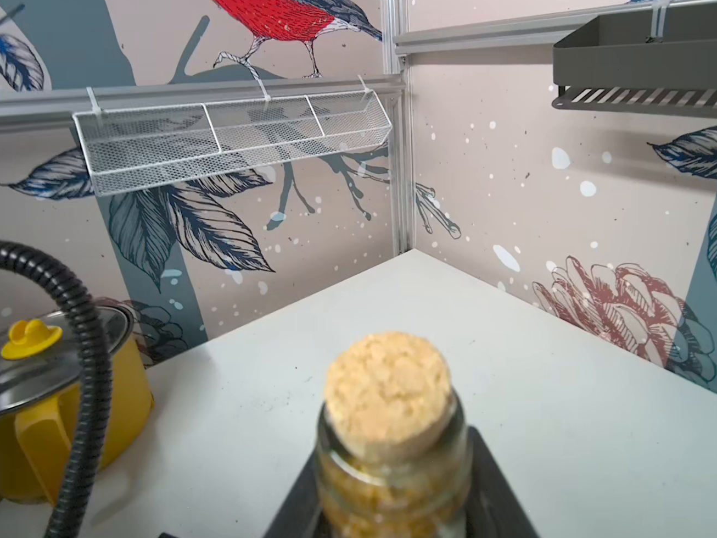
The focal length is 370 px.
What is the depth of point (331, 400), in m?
0.068
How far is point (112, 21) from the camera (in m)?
0.485
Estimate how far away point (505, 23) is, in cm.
54.6
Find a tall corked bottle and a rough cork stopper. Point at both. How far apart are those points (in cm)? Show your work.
Tall corked bottle: at (393, 448), depth: about 6.2 cm
Rough cork stopper: at (389, 395), depth: about 6.8 cm
Difference across the image: about 0.6 cm
Depth difference = 6.8 - 6.2 = 0.6 cm
Straight-line distance = sqrt(difference across the image^2 + depth difference^2) = sqrt(0.6^2 + 0.6^2) = 0.8 cm
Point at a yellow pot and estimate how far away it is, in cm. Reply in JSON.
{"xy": [9, 386], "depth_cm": 35.9}
